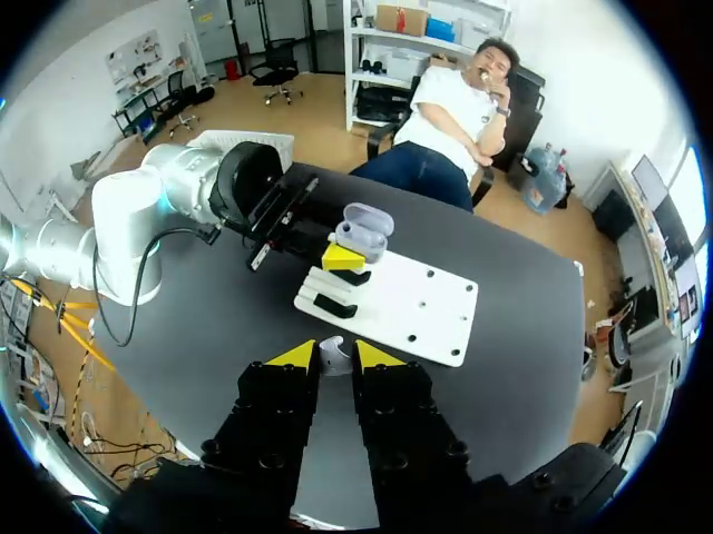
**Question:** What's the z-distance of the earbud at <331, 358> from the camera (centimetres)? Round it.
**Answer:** 10 centimeters

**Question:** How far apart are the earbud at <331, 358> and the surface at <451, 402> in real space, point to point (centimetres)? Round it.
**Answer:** 32 centimeters

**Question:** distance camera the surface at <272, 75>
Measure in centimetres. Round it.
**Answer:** 207 centimeters

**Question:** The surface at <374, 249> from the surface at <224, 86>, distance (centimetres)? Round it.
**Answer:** 495 centimeters

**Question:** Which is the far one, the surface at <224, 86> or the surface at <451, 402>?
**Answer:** The surface at <224, 86>

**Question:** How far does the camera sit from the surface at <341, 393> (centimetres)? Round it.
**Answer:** 32 centimeters

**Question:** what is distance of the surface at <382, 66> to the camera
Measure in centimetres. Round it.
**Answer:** 140 centimeters

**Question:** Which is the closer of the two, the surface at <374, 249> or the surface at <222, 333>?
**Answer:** The surface at <374, 249>

